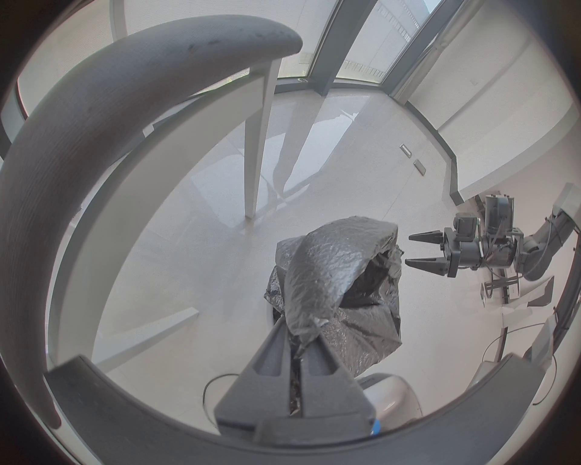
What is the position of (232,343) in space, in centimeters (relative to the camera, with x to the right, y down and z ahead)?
(-15.8, 30.3, 36.0)

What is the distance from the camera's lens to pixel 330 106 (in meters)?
0.83

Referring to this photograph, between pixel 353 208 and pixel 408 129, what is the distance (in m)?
1.44

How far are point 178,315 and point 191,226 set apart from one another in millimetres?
253

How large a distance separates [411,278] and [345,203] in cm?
45.9

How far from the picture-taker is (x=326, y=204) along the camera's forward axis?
0.57 meters

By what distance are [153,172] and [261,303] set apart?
411 millimetres

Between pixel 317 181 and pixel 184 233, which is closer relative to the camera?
pixel 184 233

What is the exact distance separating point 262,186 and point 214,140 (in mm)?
411

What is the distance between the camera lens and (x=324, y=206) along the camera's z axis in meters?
0.56

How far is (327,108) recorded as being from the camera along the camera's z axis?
2.628ft

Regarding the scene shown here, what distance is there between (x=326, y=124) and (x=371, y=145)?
0.30 m

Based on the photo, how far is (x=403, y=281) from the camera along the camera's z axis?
1.852ft

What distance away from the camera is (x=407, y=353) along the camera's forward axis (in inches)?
18.63

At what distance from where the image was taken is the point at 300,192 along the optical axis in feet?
1.83

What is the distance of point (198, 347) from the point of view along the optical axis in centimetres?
33.0

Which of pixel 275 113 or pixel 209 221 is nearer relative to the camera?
pixel 209 221

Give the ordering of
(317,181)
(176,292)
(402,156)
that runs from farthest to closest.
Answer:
(402,156) > (317,181) > (176,292)

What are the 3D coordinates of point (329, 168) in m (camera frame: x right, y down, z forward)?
(0.169, -0.275, 0.632)

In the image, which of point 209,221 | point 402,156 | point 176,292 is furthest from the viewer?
point 402,156

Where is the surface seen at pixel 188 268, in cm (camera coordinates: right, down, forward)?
(-28.7, 10.1, 38.8)

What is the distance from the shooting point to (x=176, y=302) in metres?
0.35

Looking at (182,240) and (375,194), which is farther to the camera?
(375,194)
